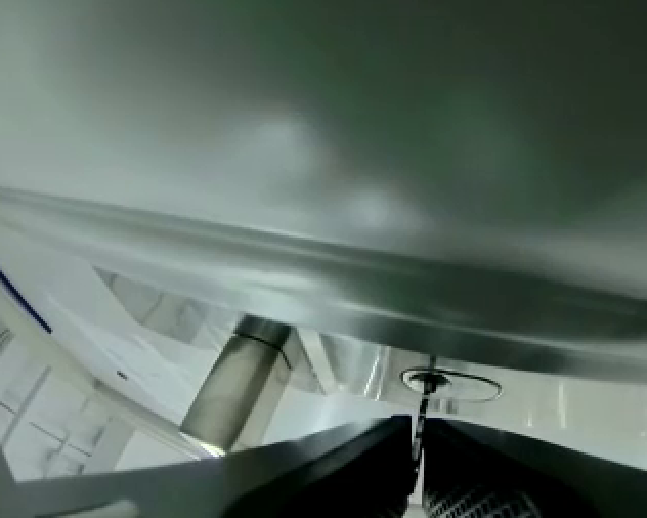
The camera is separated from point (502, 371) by 8.7 centimeters.
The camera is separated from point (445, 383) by 10.5 centimeters.
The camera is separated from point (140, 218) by 6.0 centimeters.
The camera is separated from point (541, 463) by 5.5 centimeters.
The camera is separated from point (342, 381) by 12.9 centimeters.
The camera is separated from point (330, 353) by 11.4 centimeters.
